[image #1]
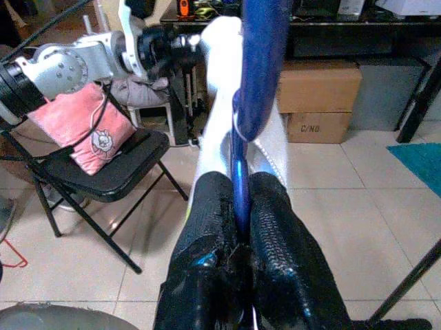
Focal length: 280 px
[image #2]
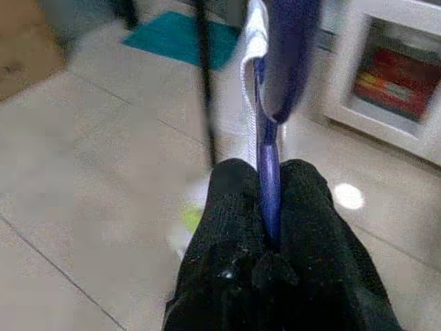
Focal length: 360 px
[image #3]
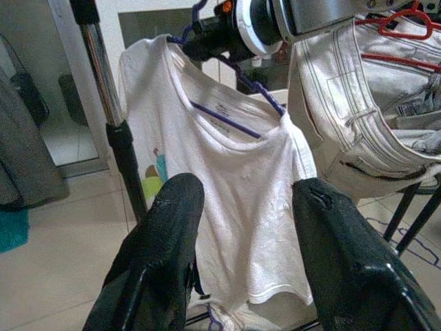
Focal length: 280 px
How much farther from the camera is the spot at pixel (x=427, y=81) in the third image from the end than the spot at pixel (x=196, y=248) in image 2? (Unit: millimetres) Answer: 1242 mm.
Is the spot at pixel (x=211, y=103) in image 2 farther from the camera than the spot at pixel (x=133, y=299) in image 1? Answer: Nope.
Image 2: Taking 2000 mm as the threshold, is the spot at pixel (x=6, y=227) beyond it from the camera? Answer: Nope.
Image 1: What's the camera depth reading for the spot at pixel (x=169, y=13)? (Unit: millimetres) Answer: Roughly 1184 mm.
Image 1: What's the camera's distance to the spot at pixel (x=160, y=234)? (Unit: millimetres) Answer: Roughly 1123 mm.
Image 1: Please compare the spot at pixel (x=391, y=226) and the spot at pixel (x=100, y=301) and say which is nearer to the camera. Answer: The spot at pixel (x=100, y=301).
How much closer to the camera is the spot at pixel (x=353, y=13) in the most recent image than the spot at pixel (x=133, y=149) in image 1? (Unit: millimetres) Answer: 723 mm.
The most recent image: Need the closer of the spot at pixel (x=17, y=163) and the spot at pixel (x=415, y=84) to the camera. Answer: The spot at pixel (x=415, y=84).
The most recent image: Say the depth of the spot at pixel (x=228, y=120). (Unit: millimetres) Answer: Roughly 352 mm.
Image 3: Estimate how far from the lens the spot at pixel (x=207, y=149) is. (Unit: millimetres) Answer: Roughly 375 mm.
